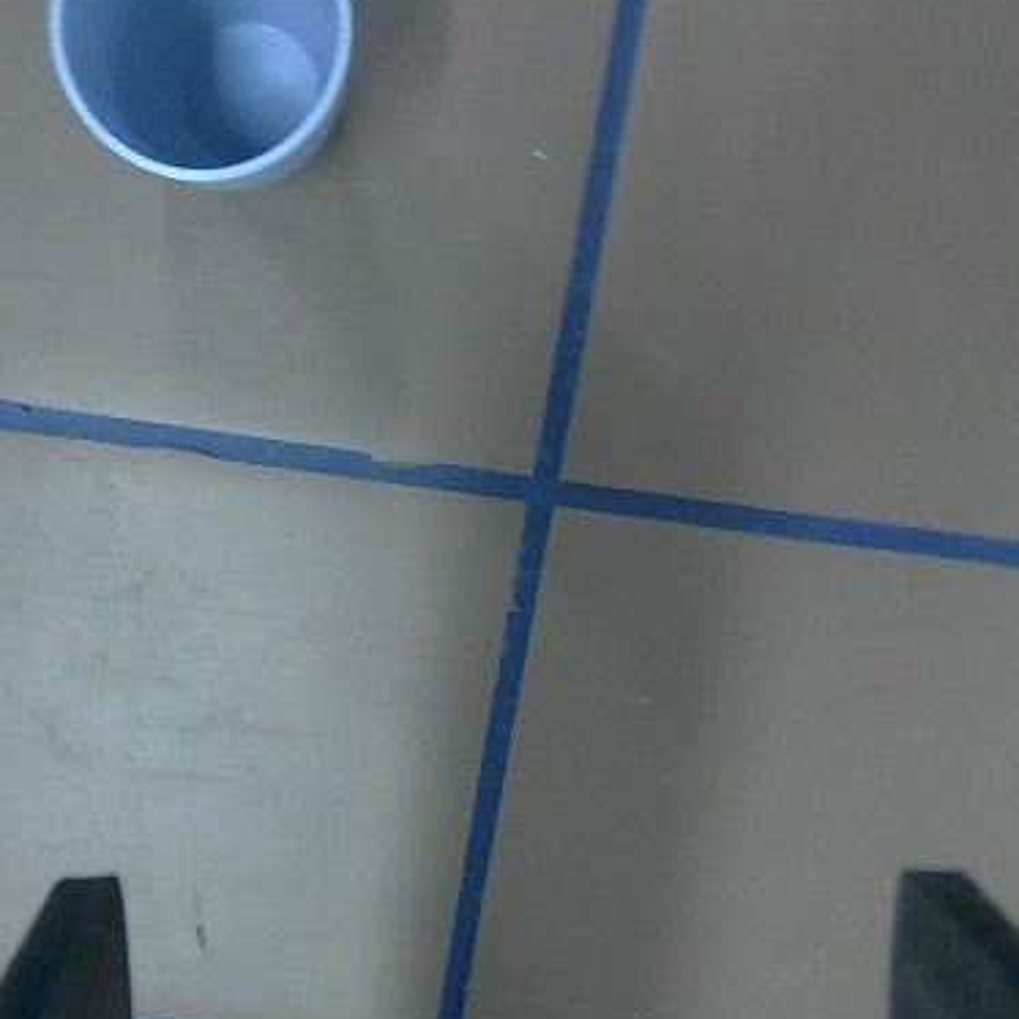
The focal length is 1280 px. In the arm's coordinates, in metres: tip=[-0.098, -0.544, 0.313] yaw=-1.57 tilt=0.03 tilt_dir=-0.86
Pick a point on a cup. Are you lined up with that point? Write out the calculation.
Cup: pixel (203, 47)
Going straight down, the gripper lands at: (448, 534)
Gap right in the picture ~ -0.080 m
Gap up in the picture ~ 0.168 m
Picture right, in the arm's axes = (cos(yaw), sin(yaw)) = (cos(-1.57), sin(-1.57)) = (0.001, -1.000)
Picture up, in the arm's axes = (-sin(yaw), cos(yaw)) = (1.000, 0.001)
Move = gap right * picture right + gap up * picture up = -0.080 * (0.001, -1.000) + 0.168 * (1.000, 0.001) = (0.168, 0.080) m
Goal = tip + move = (-0.098, -0.544) + (0.168, 0.080) = (0.070, -0.464) m
Distance to move = sqrt(0.168**2 + 0.080**2) = 0.186 m
Lined up (within 0.02 m)? 0.186 >= 0.02, so no
